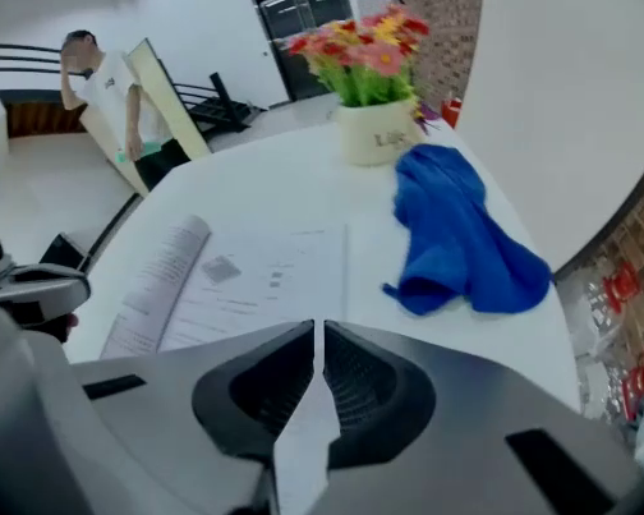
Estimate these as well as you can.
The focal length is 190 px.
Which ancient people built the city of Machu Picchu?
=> The Inca built Machu Picchu in the 15th century.
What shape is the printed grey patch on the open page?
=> It looks like a diamond, or a tilted square.
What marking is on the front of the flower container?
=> Dark lettering
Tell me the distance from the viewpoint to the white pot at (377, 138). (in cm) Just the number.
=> 21.1
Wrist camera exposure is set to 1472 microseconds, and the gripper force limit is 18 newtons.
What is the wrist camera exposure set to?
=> 1472 microseconds
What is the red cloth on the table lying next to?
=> The cloth on the table is blue, not red, and it lies near the flower pot and the open booklet.
